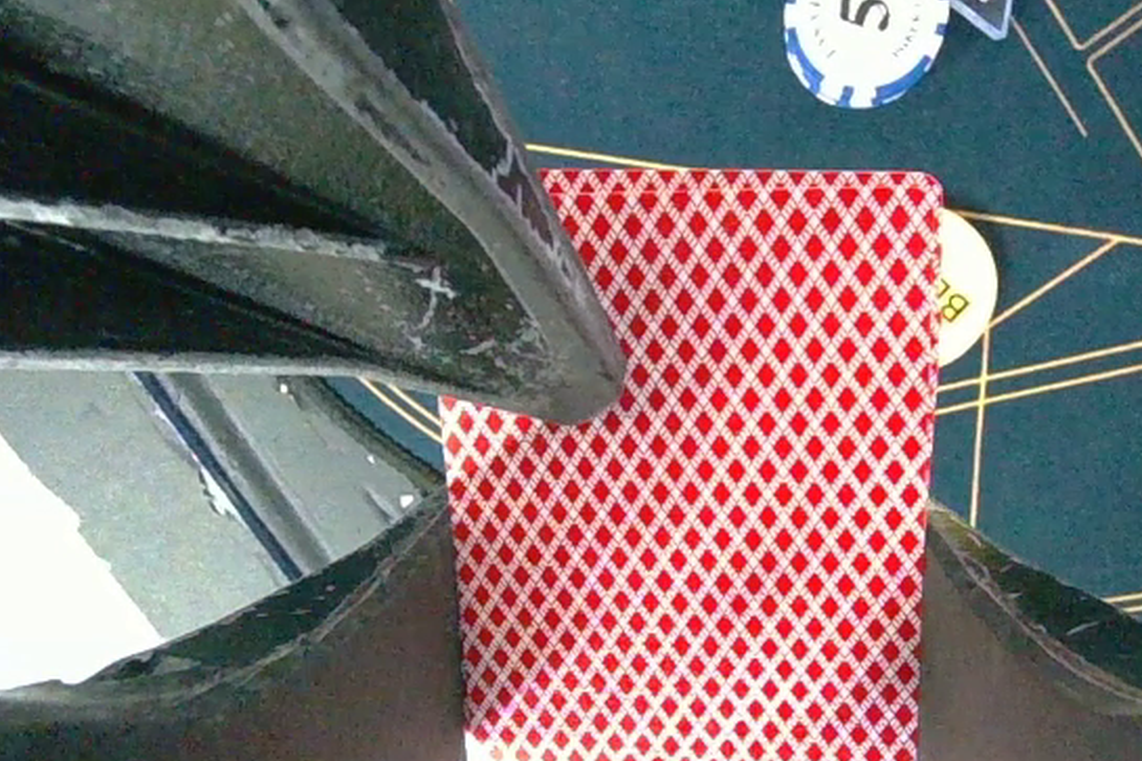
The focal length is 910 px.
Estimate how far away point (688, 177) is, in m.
0.109
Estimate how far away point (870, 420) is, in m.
0.110
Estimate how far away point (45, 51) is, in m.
0.060
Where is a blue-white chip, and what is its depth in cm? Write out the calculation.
Position in the image: (866, 3)
Endpoints: (784, 16), (948, 16)
Size in pixels = 948 - 784 = 164 px
Actual size: about 4.0 cm
Distance = focal length * actual size / size in pixels = 910 * 4.0 / 164 = 22.2 cm
